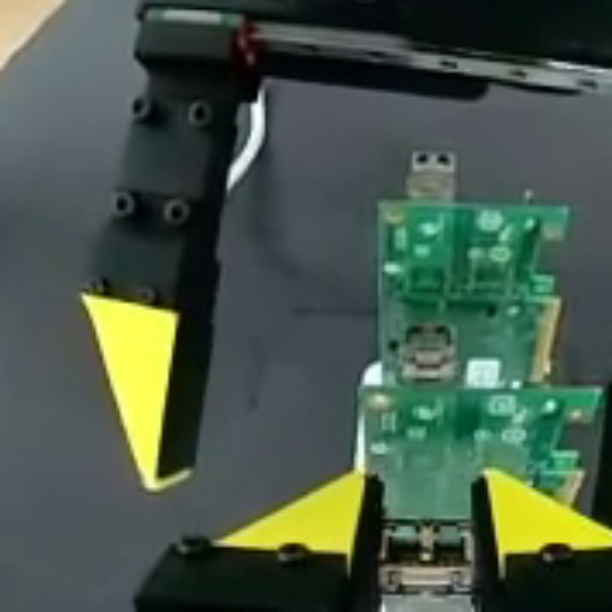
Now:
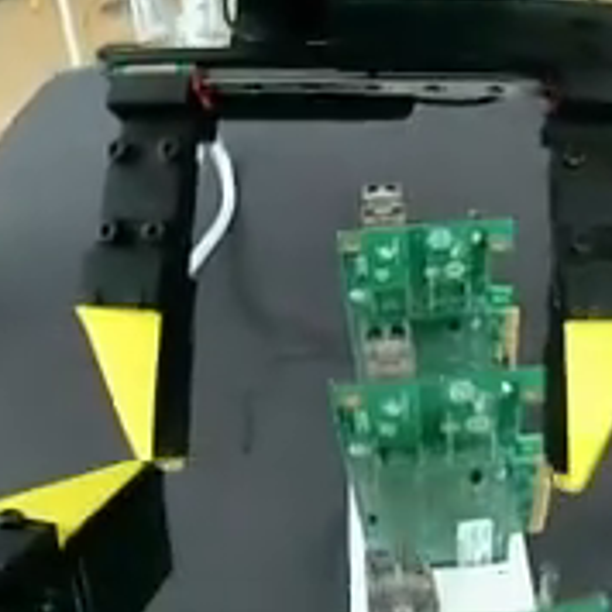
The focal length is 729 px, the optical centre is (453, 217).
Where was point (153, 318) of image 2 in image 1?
[168, 317]
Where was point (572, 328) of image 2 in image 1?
out of view
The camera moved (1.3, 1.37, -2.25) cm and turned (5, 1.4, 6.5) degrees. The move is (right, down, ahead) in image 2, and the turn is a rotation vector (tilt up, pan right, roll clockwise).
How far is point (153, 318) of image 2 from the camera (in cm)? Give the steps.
In image 1: (168, 317)
Lens distortion: too large to triangulate
Depth ≈ 14.7 cm
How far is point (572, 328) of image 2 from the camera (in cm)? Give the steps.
In image 1: out of view, so can't triangulate
Depth ≈ 14.8 cm
